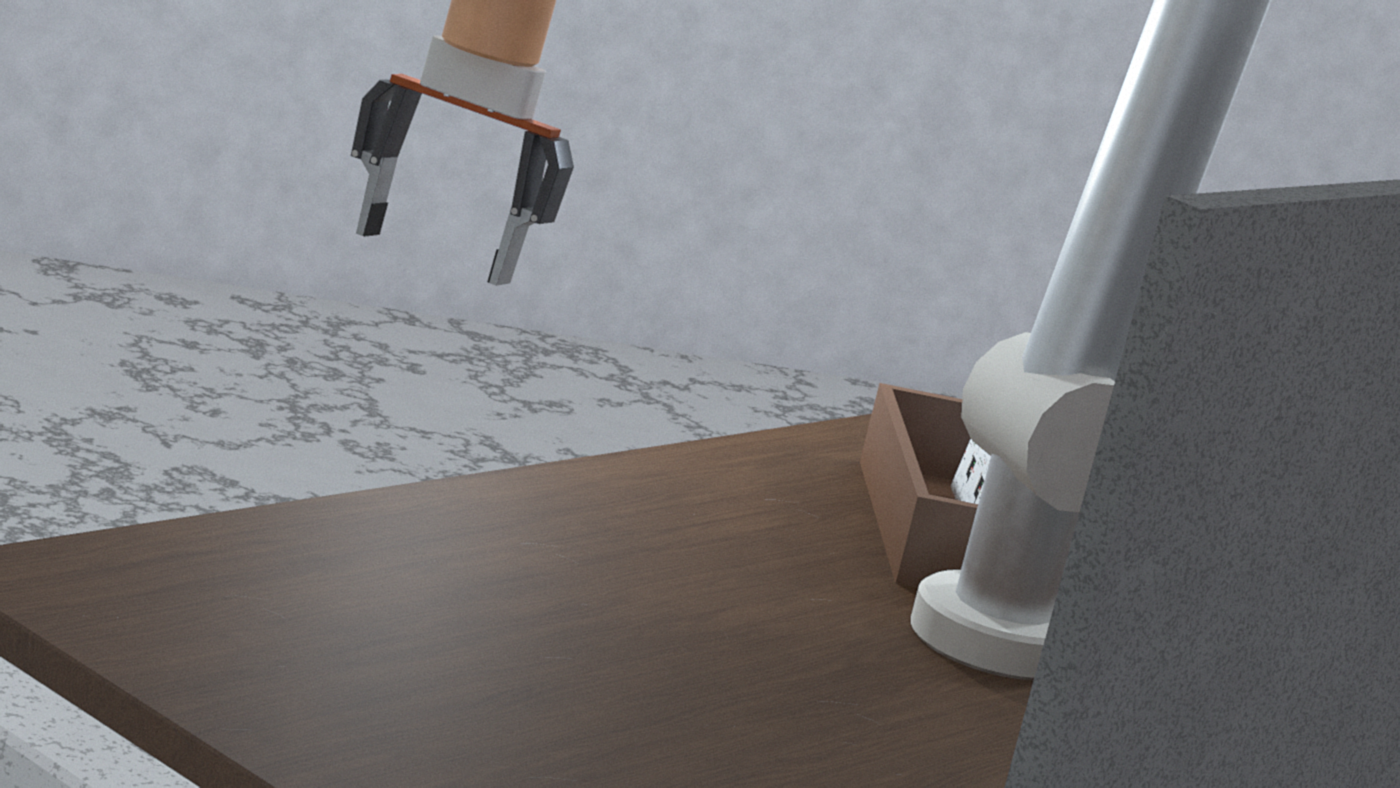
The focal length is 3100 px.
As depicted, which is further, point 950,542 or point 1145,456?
point 950,542

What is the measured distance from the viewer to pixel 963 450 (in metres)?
2.75

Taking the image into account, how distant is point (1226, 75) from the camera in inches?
87.96

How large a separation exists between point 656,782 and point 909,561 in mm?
513

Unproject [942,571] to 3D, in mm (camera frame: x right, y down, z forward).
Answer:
(193, 141, 2469)

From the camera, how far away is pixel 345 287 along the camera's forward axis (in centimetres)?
582.8

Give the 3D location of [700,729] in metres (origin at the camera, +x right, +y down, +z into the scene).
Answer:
(0.000, 0.227, 2.103)

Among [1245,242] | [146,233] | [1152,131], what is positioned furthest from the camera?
[146,233]

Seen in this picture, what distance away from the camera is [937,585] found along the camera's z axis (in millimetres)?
2380

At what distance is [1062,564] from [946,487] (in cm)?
39.7

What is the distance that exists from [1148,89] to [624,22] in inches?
141.39

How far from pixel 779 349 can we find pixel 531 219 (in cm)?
400.3

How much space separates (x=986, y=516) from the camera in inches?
91.98

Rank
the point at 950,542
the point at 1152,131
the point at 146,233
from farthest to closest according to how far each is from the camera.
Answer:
the point at 146,233 → the point at 950,542 → the point at 1152,131

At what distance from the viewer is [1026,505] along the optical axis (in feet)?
7.59

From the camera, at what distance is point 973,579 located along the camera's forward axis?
2348mm

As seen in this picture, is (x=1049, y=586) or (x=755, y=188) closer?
(x=1049, y=586)

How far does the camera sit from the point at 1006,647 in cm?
231.4

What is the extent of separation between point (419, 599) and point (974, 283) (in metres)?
3.97

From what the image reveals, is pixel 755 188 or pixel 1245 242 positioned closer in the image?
pixel 1245 242

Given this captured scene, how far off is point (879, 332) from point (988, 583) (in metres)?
3.76

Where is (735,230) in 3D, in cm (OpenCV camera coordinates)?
(6.8, -31.4, 595.3)

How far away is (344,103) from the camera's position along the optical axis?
571.0cm
